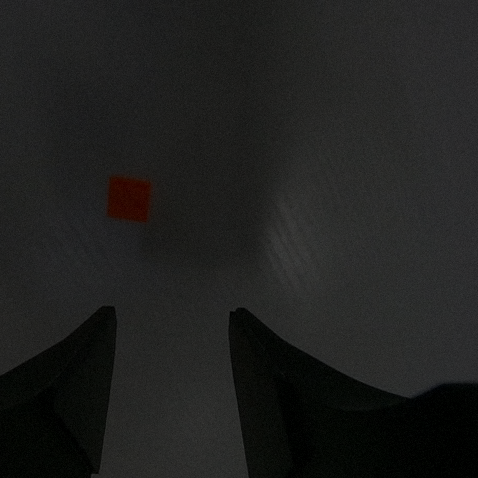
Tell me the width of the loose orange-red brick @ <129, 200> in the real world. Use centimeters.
1.7
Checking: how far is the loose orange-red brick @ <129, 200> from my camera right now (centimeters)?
16.0
